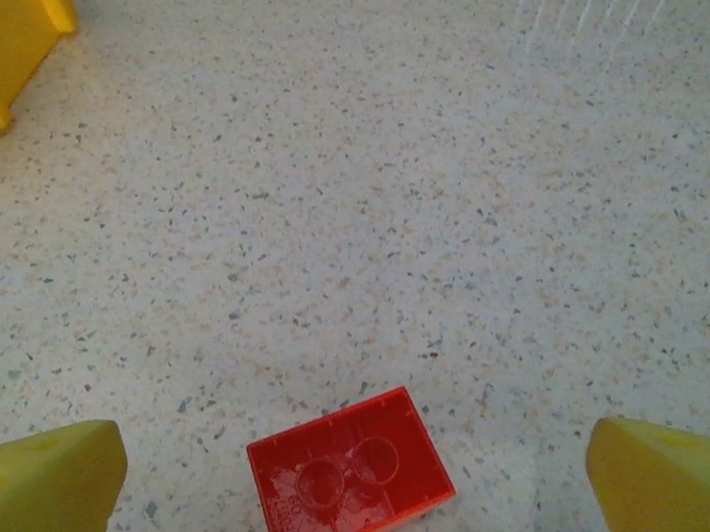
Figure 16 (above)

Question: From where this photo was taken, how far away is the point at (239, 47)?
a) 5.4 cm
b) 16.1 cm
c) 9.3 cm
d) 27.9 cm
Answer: d)

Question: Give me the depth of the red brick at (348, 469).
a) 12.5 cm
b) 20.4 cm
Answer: a)

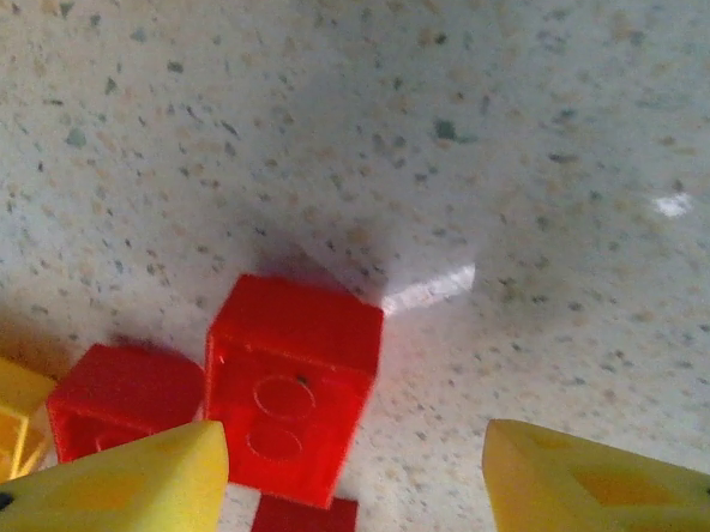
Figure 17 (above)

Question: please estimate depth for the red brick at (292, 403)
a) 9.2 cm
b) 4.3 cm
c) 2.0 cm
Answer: a)

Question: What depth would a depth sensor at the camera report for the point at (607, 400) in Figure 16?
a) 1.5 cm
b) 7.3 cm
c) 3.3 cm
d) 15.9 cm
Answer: d)

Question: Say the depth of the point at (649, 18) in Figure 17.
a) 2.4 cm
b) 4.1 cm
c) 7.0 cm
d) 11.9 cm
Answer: c)

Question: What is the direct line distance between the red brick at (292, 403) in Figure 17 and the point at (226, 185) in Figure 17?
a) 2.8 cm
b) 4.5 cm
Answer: b)

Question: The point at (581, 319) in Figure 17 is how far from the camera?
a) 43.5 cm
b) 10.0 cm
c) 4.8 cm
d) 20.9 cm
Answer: b)

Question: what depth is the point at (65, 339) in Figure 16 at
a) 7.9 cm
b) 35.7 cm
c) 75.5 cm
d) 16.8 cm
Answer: d)

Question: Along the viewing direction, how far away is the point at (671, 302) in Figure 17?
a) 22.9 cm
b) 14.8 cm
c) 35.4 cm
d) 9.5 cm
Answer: d)

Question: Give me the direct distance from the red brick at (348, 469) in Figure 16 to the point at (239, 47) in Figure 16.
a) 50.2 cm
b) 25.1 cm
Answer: b)

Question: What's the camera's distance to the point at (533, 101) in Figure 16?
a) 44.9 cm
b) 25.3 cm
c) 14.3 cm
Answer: b)

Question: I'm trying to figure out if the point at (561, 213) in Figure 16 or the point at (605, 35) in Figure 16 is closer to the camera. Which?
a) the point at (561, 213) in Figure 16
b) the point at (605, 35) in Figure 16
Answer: a)

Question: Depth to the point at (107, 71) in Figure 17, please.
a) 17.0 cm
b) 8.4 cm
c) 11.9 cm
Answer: b)

